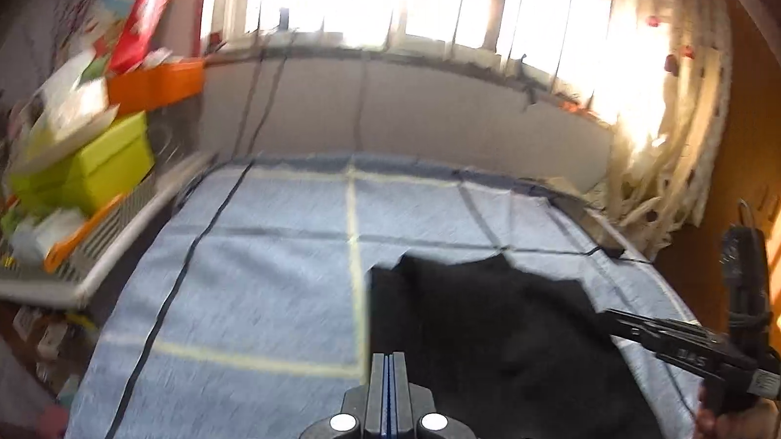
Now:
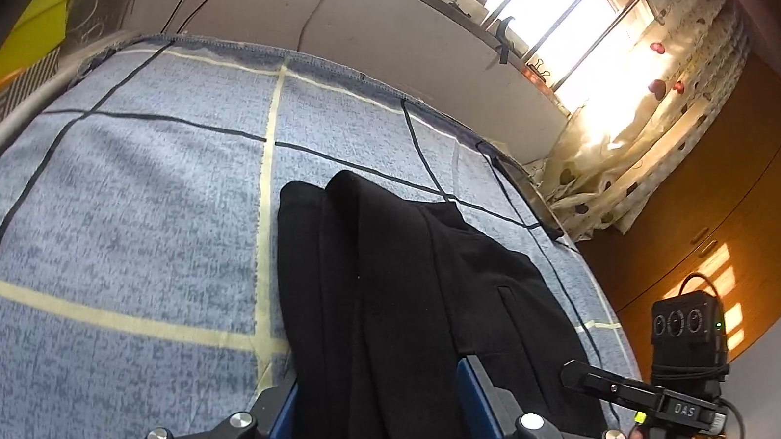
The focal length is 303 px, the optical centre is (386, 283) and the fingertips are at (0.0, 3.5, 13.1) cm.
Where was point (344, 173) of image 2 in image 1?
[404, 256]
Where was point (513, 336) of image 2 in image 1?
[549, 350]
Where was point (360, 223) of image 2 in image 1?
[423, 286]
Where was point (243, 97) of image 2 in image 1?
[326, 203]
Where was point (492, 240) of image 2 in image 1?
[539, 277]
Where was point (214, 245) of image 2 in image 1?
[328, 315]
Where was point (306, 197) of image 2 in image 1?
[384, 277]
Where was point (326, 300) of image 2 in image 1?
[405, 339]
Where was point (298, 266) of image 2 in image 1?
[385, 321]
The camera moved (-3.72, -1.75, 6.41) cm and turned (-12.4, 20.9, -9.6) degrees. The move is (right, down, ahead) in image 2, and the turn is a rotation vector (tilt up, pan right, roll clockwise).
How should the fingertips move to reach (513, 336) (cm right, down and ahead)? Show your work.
Same point in image 1: (549, 350)
Lens distortion: too large to triangulate
Estimated depth ≈ 17.4 cm
Right of the camera ≈ 7.9 cm
Down from the camera ≈ 3.3 cm
Offset = (right, down, depth) - fingertips = (7.9, 3.3, 17.4) - (0.0, 3.5, 13.1) = (7.9, -0.2, 4.3) cm
Between the fingers? no
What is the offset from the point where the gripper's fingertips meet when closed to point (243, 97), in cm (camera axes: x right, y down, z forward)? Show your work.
Same point in image 1: (326, 203)
Lens distortion: too large to triangulate
Estimated depth ≈ 22.0 cm
Right of the camera ≈ -13.3 cm
Down from the camera ≈ -17.3 cm
Offset = (right, down, depth) - fingertips = (-13.3, -17.3, 22.0) - (0.0, 3.5, 13.1) = (-13.3, -20.8, 8.9) cm
Between the fingers? no
